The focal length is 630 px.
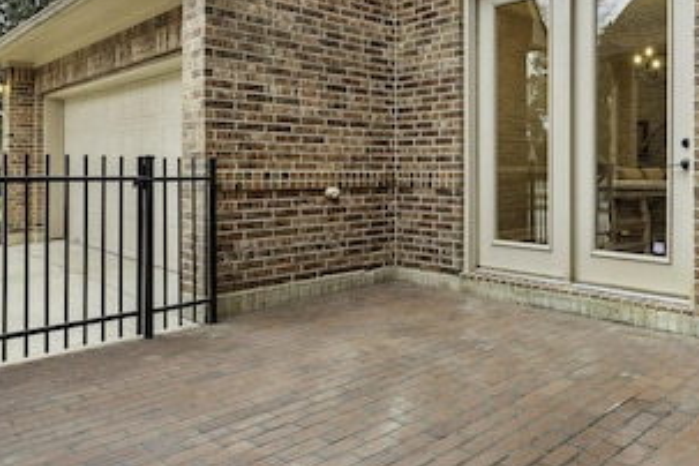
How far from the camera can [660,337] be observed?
3.57 metres

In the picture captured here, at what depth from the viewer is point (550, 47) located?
434 centimetres

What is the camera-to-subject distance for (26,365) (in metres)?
3.69

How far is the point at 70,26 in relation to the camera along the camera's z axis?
693 cm

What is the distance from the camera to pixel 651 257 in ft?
12.6

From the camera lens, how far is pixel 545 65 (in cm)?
440

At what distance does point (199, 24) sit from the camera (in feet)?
14.7

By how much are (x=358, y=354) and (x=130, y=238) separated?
4605mm

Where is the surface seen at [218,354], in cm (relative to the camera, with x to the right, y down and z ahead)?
(-69, 65, 375)

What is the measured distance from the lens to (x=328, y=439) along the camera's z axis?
2533mm

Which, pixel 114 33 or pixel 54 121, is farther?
pixel 54 121

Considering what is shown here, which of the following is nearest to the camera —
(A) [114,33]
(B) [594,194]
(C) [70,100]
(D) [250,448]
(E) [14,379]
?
(D) [250,448]

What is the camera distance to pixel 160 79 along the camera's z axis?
650cm

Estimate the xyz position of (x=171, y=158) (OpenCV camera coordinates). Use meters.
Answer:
(-1.62, -0.74, 6.23)

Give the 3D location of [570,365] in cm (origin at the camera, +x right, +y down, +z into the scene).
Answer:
(114, 67, 318)

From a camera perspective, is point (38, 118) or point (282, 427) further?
point (38, 118)

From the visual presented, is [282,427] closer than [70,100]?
Yes

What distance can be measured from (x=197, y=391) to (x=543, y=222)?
2626 millimetres

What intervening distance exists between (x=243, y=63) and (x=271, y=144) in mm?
622

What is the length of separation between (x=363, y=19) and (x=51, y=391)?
3.54 metres

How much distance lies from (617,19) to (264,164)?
273 cm

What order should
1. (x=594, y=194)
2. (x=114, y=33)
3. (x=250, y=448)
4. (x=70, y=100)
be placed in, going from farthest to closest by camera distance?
(x=70, y=100)
(x=114, y=33)
(x=594, y=194)
(x=250, y=448)

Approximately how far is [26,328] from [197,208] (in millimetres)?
1276
